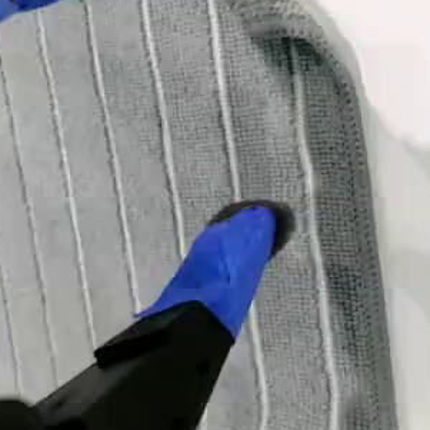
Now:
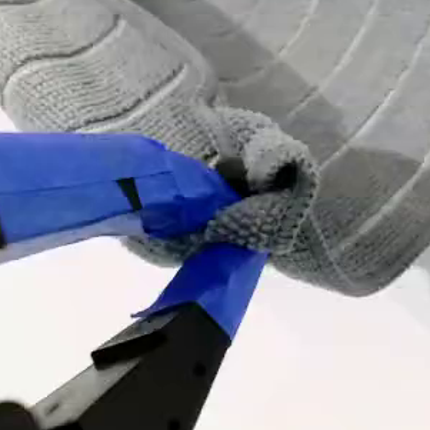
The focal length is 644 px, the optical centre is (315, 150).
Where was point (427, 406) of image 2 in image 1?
out of view
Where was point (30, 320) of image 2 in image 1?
out of view
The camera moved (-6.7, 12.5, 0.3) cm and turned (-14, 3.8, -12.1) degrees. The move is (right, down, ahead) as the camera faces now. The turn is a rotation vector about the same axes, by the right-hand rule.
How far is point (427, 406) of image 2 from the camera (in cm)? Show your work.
In image 1: out of view, so can't triangulate
Estimated depth ≈ 22.4 cm
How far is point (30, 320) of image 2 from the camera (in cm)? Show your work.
In image 1: out of view, so can't triangulate
Estimated depth ≈ 33.8 cm
